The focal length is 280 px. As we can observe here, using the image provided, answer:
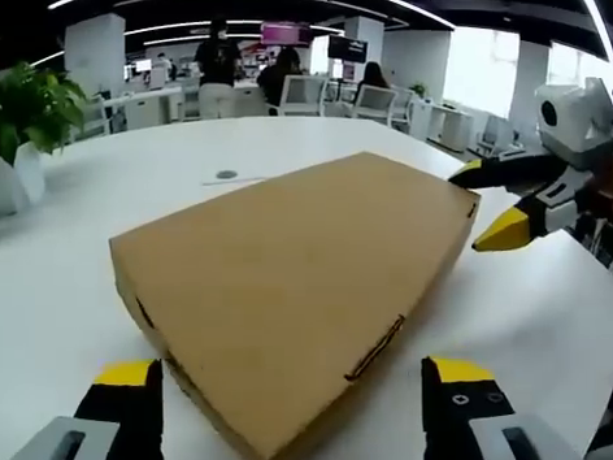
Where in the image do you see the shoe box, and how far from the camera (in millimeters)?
[285,277], 124 millimeters

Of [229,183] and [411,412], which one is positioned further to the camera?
[229,183]

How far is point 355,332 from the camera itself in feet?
0.328

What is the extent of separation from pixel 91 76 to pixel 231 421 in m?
5.690

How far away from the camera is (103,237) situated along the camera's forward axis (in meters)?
0.285

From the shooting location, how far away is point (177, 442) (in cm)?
11.8

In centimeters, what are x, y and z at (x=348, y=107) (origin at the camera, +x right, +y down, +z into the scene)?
(52.2, -149.1, 308.8)

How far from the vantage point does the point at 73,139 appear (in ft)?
6.820

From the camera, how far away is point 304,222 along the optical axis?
6.45 inches

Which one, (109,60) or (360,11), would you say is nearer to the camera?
(109,60)

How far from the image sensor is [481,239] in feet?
0.570

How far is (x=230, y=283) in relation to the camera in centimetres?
11.6

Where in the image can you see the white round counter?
(12,296)

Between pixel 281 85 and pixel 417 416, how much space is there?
8.918ft

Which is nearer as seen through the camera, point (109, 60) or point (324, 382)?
point (324, 382)

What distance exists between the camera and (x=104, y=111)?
220.6 cm

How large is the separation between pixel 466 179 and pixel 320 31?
7432 millimetres

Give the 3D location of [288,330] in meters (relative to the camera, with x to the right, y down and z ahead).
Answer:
(-0.006, 0.038, 0.099)

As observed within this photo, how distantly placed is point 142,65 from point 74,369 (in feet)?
21.723
